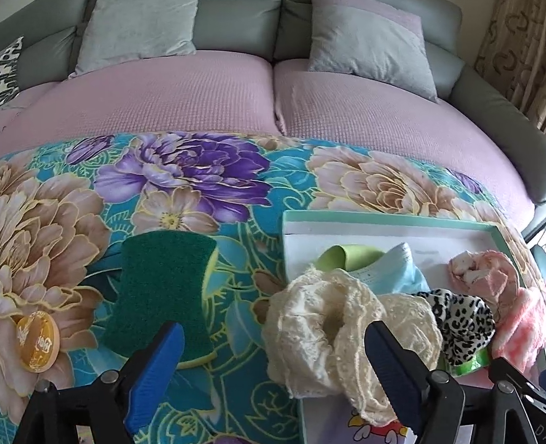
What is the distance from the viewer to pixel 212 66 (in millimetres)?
518

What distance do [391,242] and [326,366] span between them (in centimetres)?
15.5

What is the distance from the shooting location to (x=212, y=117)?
14.67 inches

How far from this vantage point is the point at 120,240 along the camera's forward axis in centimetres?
20.4

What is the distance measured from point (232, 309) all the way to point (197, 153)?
191 millimetres

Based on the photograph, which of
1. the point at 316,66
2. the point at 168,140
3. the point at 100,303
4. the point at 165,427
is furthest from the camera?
the point at 316,66

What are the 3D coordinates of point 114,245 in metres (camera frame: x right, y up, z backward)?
(-0.142, -0.017, -0.199)

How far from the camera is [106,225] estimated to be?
0.695ft

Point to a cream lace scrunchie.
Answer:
[328,336]

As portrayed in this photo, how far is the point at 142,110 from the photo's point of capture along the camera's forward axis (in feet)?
1.186

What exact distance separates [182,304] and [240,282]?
0.189 ft

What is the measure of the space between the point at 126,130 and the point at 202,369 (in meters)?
0.345

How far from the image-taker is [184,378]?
0.143 metres

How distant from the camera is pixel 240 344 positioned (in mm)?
165

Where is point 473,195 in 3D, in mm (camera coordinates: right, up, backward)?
(326, 56, -329)

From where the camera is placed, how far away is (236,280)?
0.196 metres

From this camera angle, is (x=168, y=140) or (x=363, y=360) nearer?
(x=363, y=360)

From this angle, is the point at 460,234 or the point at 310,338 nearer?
the point at 310,338
